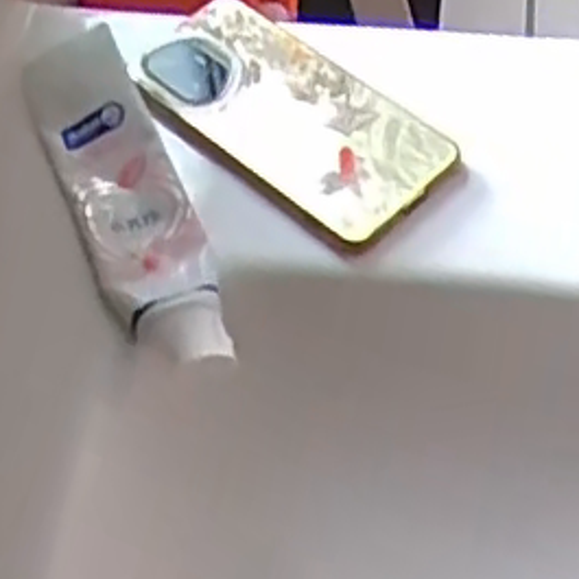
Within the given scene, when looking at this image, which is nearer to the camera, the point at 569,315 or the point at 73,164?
the point at 569,315

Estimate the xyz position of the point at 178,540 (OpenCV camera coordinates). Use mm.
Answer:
(-48, 108, 541)

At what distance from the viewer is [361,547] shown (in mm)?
537

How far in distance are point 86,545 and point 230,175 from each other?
0.17 meters

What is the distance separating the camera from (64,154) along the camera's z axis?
1.896 feet

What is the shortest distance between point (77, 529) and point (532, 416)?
0.20m

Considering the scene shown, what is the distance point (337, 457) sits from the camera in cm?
53.5

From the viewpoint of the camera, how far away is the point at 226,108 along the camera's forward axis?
1.941 feet

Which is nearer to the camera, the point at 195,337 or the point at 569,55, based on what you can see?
the point at 195,337

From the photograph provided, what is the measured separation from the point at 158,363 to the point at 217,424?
1.45 inches

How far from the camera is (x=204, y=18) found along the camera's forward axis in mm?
614

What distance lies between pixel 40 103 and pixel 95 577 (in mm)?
220

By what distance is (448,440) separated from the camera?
530 mm

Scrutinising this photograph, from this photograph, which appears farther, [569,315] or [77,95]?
[77,95]

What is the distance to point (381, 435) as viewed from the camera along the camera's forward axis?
0.53m

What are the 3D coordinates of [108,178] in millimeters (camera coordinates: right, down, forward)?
(-84, -52, 568)

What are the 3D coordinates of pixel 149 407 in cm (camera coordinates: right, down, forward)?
(-6.0, 5.1, 53.7)

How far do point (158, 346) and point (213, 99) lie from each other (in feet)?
0.46

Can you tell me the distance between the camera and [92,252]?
546mm

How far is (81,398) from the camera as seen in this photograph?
0.54m

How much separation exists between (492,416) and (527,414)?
14 millimetres
